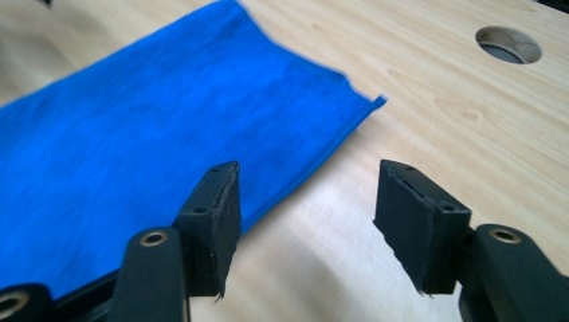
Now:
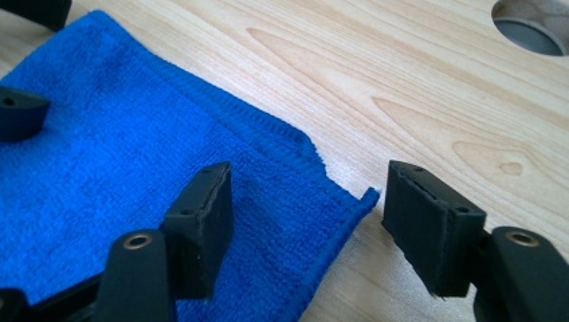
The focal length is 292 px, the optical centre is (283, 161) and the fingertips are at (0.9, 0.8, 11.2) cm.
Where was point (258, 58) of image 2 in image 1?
[318, 41]
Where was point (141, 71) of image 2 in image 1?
[251, 31]
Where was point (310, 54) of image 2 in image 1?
[352, 42]
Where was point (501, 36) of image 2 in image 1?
[479, 48]
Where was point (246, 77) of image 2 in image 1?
[309, 50]
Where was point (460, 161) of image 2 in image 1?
[439, 109]
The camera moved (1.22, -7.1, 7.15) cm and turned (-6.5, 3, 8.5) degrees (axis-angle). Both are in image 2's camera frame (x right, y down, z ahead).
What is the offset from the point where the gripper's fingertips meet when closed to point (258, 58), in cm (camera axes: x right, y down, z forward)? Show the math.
Same point in image 1: (318, 41)
Lens distortion: small
With the camera's turn undone = (318, 41) rotated by (6.5, -3, -8.5) degrees = (283, -2)
Parallax in y = -2 - 58 = -60 px
Pixels from centre = -2 - 161 = -163 px
Depth = (focal length · move down - pixels from centre · move ahead) / parallax = (292 · (-7.1) - (-163) · 7.15) / (-60) = (-2073.2 - (-1165.45)) / (-60) = -907.75 / (-60) = 15.1 cm
Right of the camera = (x - centre x) · depth / focal length = (258 - 283) · 15.1 / 292 = -1.3 cm
Down from the camera = (y - centre y) · depth / focal length = (58 - 161) · 15.1 / 292 = -5.3 cm
Offset = (right, down, depth) - fingertips = (-1.3, -5.3, 15.1) - (0.9, 0.8, 11.2) = (-2.2, -6.1, 3.9) cm
Is that point where the fingertips would close? no
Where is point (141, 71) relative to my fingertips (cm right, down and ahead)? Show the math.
Same point in image 1: (251, 31)
Lens distortion: small
With the camera's turn undone = (251, 31) rotated by (6.5, -3, -8.5) degrees = (210, -4)
Parallax in y = -4 - 71 = -75 px
Pixels from centre = -4 - 161 = -165 px
Depth = (focal length · move down - pixels from centre · move ahead) / parallax = (292 · (-7.1) - (-165) · 7.15) / (-75) = (-2073.2 - (-1179.75)) / (-75) = -893.45 / (-75) = 11.9 cm
Right of the camera = (x - centre x) · depth / focal length = (141 - 283) · 11.9 / 292 = -5.8 cm
Down from the camera = (y - centre y) · depth / focal length = (71 - 161) · 11.9 / 292 = -3.7 cm
Offset = (right, down, depth) - fingertips = (-5.8, -3.7, 11.9) - (0.9, 0.8, 11.2) = (-6.7, -4.5, 0.7) cm
Is that point where the fingertips would close? no
